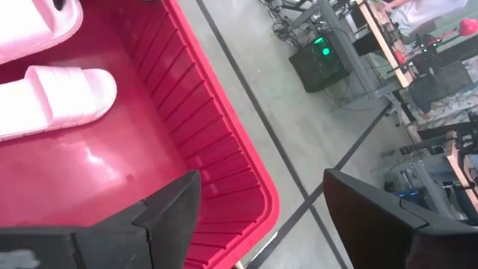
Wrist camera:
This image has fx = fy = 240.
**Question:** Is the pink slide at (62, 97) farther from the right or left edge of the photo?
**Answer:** right

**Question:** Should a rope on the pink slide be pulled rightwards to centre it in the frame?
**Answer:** yes

